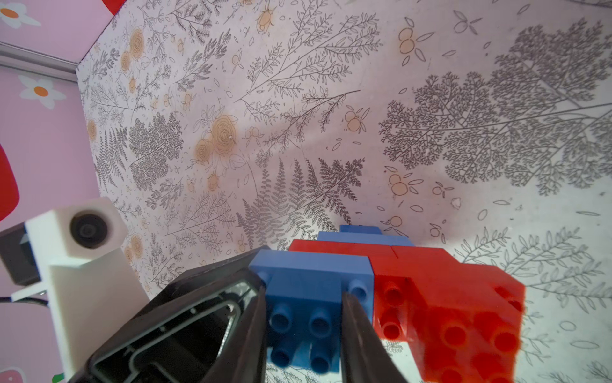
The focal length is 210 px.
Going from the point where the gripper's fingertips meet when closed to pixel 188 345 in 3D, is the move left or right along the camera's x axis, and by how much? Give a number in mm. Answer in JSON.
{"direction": "left", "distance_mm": 64}

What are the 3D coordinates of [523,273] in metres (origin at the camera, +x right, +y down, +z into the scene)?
(0.138, 0.049, 0.134)

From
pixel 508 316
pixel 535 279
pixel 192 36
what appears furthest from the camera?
pixel 192 36

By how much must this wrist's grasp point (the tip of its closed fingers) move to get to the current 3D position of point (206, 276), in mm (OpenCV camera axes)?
(-65, 1, 41)

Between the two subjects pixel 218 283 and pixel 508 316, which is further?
pixel 218 283

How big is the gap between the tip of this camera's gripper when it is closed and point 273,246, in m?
0.137

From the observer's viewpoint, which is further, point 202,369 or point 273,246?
point 273,246

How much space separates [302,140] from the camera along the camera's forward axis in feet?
0.653

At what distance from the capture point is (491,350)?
0.074 metres

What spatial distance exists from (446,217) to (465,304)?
0.088 metres

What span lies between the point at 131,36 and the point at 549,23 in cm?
45.9

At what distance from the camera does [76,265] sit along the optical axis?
0.123 metres

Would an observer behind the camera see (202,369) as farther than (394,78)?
No

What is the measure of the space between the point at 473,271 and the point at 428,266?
1.8cm

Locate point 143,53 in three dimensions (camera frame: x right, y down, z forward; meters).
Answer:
(-0.229, -0.181, 0.309)

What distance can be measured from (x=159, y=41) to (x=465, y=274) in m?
0.394

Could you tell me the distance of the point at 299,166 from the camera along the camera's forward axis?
0.203m

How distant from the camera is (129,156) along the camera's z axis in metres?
0.354

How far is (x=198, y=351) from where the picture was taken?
0.368 feet

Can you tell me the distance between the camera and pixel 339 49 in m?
0.175

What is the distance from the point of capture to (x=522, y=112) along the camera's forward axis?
127 mm

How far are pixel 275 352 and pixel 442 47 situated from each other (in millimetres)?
189

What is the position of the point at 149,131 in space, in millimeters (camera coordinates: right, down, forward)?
(-227, -78, 319)

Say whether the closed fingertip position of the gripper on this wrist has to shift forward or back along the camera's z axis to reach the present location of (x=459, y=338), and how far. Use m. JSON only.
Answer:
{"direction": "back", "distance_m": 0.020}

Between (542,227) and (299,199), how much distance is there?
0.167 metres

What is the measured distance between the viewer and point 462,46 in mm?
137

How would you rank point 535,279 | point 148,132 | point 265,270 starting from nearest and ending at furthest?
point 265,270 < point 535,279 < point 148,132
